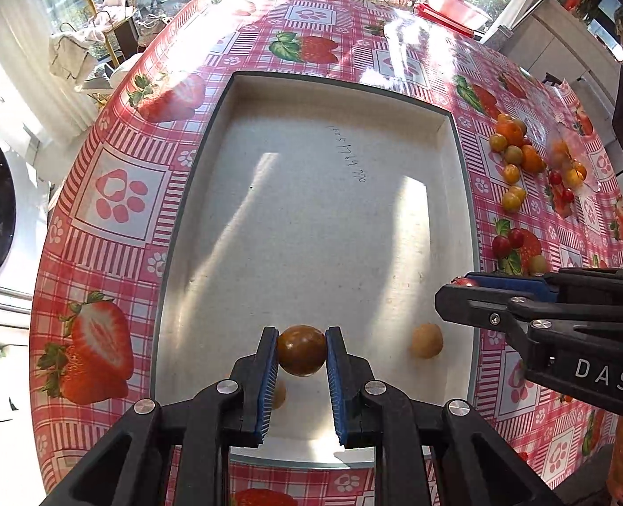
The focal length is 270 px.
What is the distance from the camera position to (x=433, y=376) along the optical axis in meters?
0.181

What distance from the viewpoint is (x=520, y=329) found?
0.233 feet

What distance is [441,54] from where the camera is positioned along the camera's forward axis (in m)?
0.324

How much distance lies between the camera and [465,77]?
1.022ft

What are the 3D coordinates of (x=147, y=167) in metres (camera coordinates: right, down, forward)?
(-0.139, -0.074, 0.195)

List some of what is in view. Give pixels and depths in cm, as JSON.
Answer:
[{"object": "tan round fruit", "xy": [427, 339], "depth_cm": 16.7}, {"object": "dark brown-green tomato", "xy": [302, 350], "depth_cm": 10.9}, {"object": "white tray", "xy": [335, 95], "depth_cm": 22.2}]

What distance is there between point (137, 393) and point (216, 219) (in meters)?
0.146

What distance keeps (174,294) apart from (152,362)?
4.9cm

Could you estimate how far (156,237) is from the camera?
0.186 m

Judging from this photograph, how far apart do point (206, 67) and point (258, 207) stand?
0.200 m

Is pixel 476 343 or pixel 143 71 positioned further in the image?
pixel 143 71

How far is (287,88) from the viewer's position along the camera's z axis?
21.7 cm

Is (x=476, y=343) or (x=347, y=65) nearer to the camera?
(x=476, y=343)

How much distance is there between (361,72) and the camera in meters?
0.272

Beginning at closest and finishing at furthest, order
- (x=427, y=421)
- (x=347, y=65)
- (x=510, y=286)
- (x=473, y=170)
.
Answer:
(x=427, y=421), (x=510, y=286), (x=473, y=170), (x=347, y=65)

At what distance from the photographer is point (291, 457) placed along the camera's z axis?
134 millimetres

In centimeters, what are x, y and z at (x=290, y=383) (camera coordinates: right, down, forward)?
(-1.4, 8.7, 16.8)

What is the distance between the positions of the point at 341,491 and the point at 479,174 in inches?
12.86
